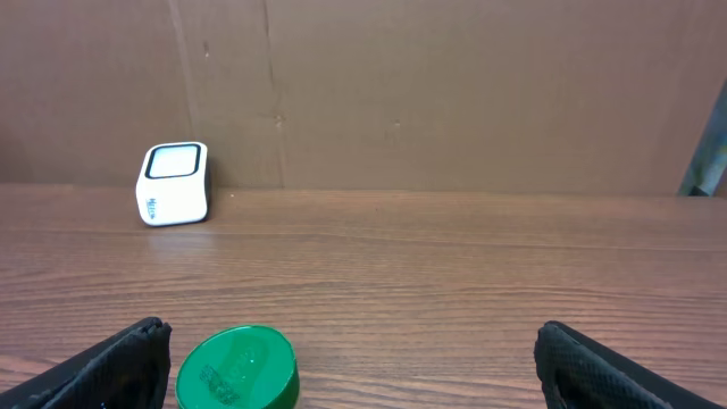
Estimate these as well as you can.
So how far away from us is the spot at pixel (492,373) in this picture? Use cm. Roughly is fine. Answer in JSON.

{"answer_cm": 30}

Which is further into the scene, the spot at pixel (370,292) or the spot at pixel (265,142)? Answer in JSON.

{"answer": "spot at pixel (265,142)"}

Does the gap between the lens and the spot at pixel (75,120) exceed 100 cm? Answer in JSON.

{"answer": false}

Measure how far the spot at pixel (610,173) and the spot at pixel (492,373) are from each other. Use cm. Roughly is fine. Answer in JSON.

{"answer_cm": 45}

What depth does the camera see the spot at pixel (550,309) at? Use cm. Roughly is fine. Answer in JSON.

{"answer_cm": 37}

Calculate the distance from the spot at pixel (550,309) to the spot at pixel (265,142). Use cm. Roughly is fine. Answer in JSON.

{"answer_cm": 48}

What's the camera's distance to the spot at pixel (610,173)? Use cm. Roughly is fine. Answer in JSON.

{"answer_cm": 59}

